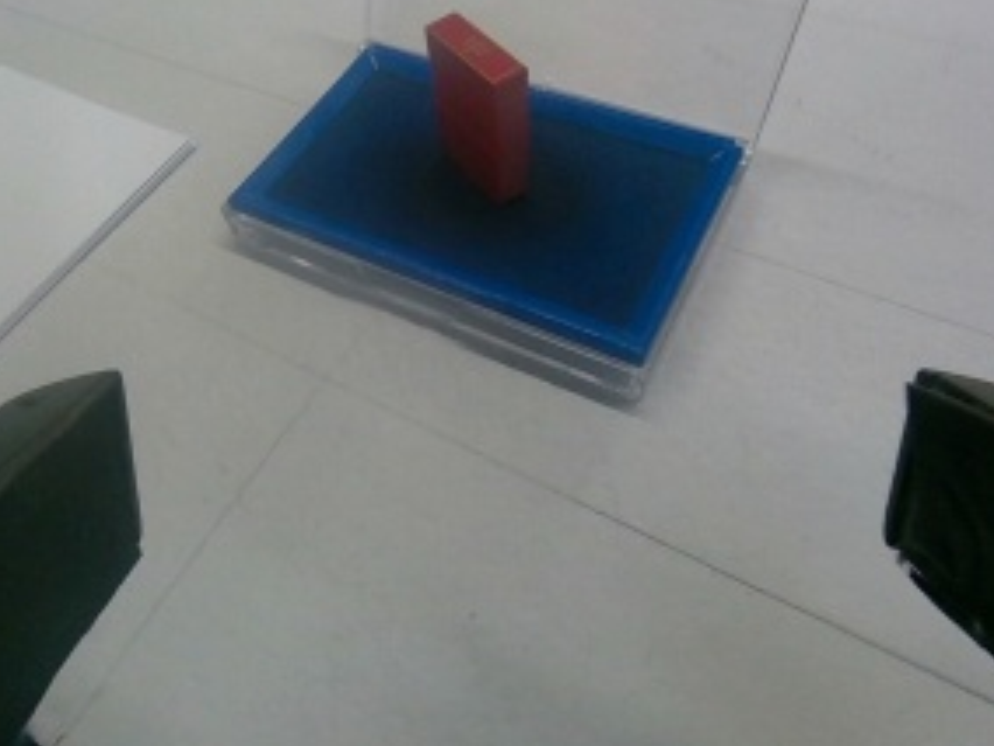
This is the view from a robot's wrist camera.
1. How far off is the blue tray from whoever took this picture? Tell me briefly.
20.5 centimeters, roughly.
2. How distant is the blue tray at (x=572, y=257) from the small red stamp-like block at (x=481, y=75)? Tell me briefly.
That's roughly 5.3 centimeters.
